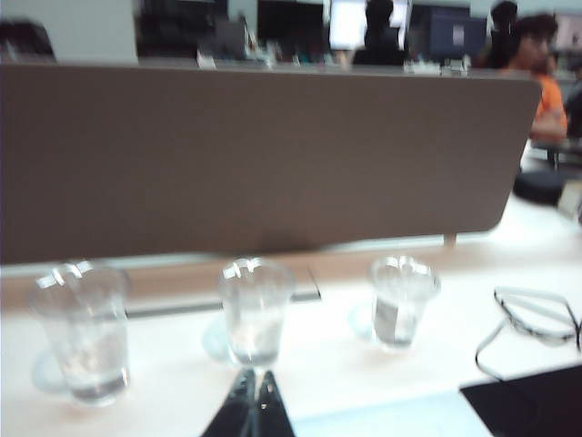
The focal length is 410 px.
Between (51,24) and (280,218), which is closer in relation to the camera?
(280,218)

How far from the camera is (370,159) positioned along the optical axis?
72.3 centimetres

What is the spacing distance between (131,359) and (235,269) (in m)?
0.185

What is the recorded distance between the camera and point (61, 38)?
73.78 inches

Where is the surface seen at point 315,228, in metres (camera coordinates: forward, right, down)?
(0.765, 0.030, 0.016)

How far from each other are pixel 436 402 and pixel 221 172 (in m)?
0.449

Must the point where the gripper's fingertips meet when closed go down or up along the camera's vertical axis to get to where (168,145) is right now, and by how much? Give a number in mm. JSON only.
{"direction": "up", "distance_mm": 152}

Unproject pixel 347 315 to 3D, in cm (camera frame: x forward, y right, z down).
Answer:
(63.8, 7.6, 14.8)

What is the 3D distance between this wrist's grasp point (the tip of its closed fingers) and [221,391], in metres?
0.446

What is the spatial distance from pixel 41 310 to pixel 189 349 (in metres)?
0.207

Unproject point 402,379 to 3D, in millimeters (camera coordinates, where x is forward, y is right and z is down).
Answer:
(532, 133, 205)

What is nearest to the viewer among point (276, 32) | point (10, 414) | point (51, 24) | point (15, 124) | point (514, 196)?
point (10, 414)

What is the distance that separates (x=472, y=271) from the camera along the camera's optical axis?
77.6cm

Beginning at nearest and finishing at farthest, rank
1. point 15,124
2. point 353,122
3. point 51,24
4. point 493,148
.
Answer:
point 15,124
point 353,122
point 493,148
point 51,24

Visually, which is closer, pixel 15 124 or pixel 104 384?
pixel 104 384

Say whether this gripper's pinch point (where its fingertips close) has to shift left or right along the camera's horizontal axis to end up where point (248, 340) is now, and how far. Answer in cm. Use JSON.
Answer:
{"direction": "left", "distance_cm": 5.2}

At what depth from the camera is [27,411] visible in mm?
456

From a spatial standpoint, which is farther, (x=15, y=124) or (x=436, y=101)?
(x=436, y=101)

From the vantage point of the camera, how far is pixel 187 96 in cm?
60.7

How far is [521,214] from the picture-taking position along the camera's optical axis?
3.359 feet

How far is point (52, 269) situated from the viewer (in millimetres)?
697

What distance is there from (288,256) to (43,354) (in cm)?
41.2

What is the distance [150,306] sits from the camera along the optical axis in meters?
0.631

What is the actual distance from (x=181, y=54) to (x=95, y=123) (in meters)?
2.436

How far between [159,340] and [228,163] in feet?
0.937

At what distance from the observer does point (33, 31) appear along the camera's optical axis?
1.773 metres

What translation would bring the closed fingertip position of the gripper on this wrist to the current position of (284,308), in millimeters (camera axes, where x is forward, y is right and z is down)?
(396, -8, 67)
